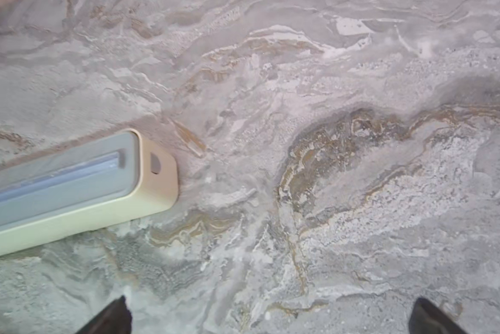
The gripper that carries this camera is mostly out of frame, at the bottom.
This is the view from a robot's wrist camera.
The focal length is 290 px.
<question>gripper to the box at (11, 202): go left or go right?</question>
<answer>left</answer>
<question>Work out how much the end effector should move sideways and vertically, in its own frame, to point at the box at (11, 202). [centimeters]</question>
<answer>left 20.5 and down 4.8</answer>
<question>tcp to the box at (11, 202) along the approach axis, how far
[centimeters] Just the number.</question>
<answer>12.4</answer>
